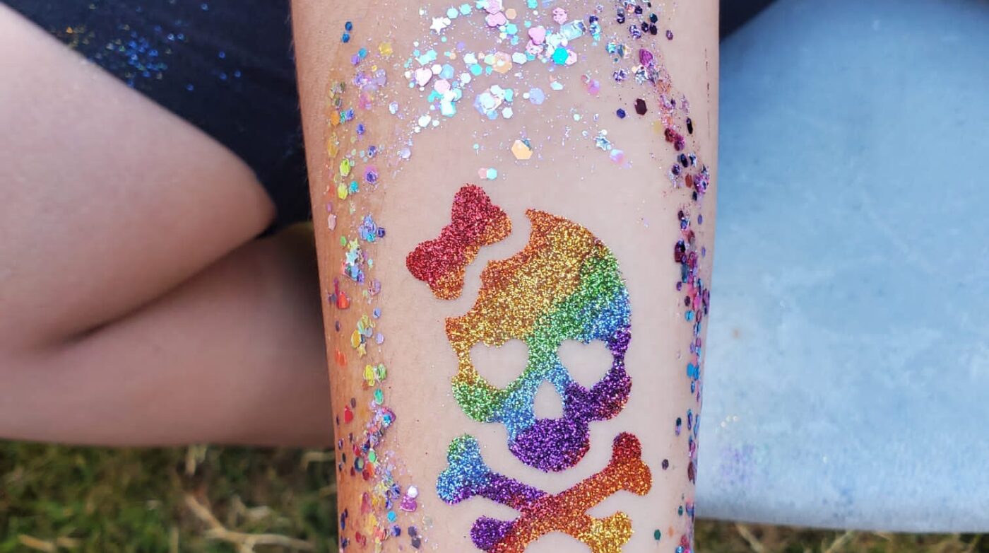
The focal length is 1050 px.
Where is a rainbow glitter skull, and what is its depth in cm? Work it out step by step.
Position in the image: (543, 322)
Edges: (531, 465), (563, 218)
Size in the image = √((563 − 531)² + (465 − 218)²) = 249 px
Real size ≈ 4.9 cm
Depth = focal length × real size ÷ size in the image = 1050 × 4.9 ÷ 249 = 20.7 cm
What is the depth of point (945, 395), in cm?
27.8
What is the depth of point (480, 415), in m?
0.21
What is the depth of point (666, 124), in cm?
21.3
